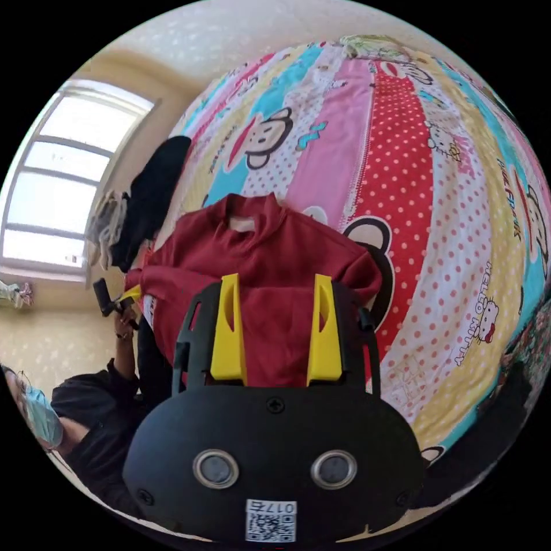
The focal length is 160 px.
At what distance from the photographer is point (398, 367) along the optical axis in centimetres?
14.8

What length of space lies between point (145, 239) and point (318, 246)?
0.72 meters

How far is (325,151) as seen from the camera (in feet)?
0.74

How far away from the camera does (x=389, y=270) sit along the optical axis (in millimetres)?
169

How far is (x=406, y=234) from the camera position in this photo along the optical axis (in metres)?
0.16

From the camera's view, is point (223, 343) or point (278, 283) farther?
point (278, 283)

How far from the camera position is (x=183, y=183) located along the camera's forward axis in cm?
43.9

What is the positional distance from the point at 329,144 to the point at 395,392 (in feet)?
1.29

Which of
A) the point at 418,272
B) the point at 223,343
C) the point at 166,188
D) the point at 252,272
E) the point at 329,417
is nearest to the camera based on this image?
the point at 329,417

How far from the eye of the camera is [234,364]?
0.201 feet

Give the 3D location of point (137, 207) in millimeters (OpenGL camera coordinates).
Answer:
(-468, 235, -401)

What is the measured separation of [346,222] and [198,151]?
55.1 cm

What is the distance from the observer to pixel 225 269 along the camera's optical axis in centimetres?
27.2

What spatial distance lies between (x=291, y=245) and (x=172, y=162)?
585 millimetres

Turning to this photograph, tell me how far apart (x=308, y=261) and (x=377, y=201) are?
0.422 feet

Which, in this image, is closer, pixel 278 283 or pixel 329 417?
pixel 329 417

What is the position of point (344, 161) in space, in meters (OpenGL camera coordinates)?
(0.109, 0.180, -0.206)

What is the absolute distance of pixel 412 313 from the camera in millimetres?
149

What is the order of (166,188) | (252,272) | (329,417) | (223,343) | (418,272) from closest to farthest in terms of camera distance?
(329,417), (223,343), (418,272), (252,272), (166,188)

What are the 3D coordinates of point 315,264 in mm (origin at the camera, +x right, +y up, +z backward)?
(51, 14, -207)

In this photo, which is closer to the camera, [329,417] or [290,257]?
[329,417]

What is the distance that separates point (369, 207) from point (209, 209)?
29.3cm

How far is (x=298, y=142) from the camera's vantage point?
0.25 m
